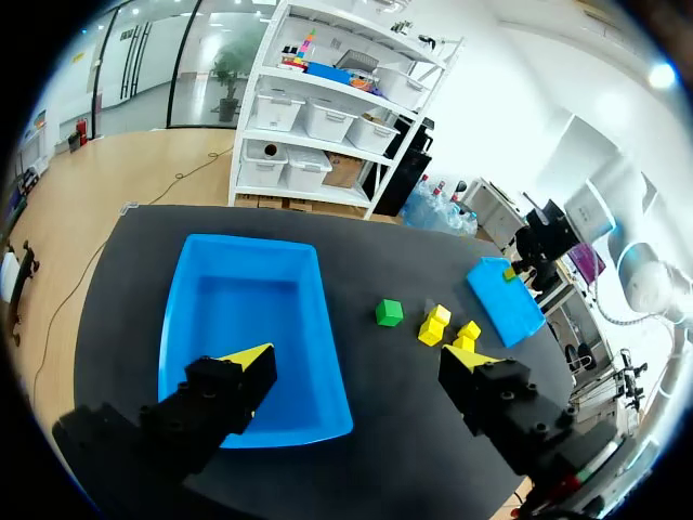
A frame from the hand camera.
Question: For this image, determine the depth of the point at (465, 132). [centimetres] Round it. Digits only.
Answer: 202

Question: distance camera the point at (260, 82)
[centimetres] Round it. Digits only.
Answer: 113

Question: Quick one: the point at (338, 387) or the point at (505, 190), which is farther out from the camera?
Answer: point at (505, 190)

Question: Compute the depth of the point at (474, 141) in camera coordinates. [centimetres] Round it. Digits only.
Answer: 211

